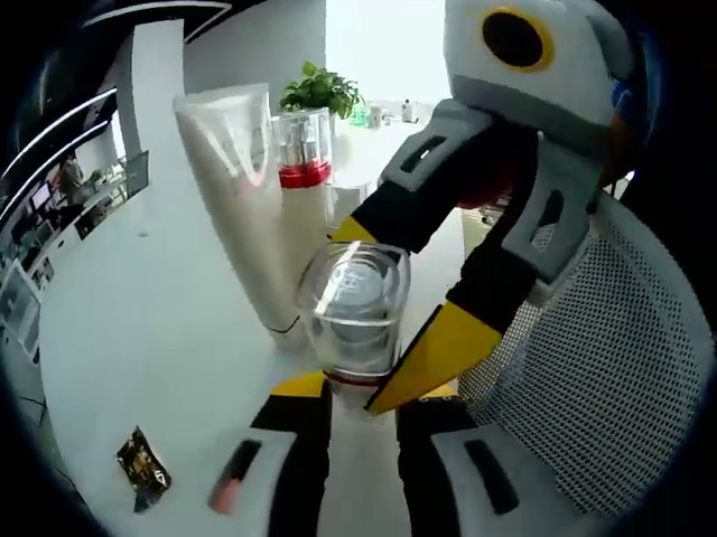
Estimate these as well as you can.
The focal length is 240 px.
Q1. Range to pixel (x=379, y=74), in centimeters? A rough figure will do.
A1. 177cm from the camera.

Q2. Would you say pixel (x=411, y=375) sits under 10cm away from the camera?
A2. yes

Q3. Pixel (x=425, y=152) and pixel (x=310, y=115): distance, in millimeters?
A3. About 78mm, straight-line.

